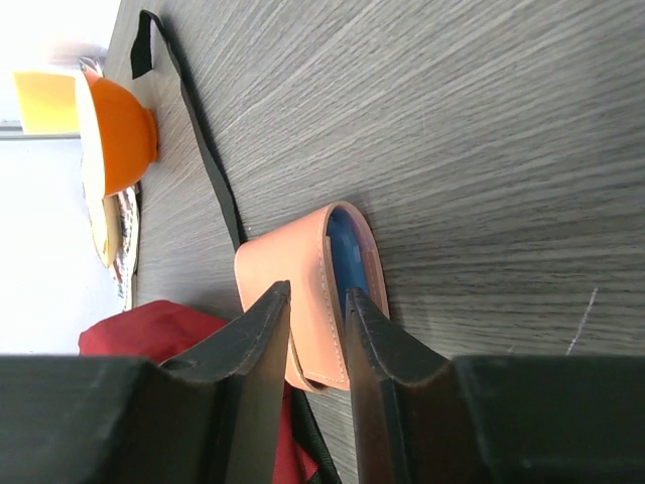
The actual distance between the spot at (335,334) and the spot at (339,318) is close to 0.006 m.
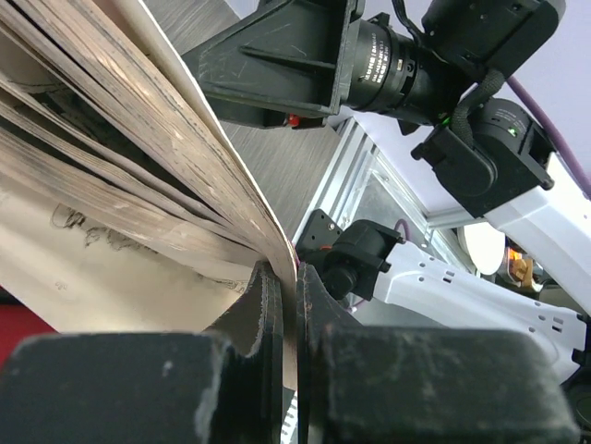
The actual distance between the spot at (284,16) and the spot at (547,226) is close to 0.229 m.
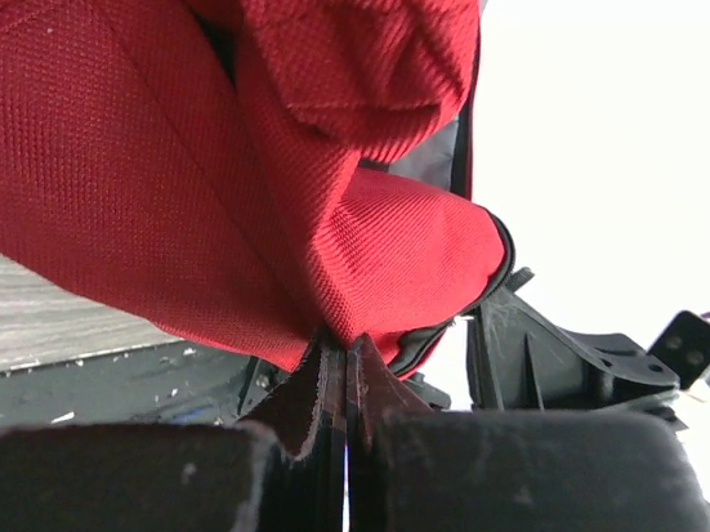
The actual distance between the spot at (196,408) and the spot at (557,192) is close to 0.567 m.
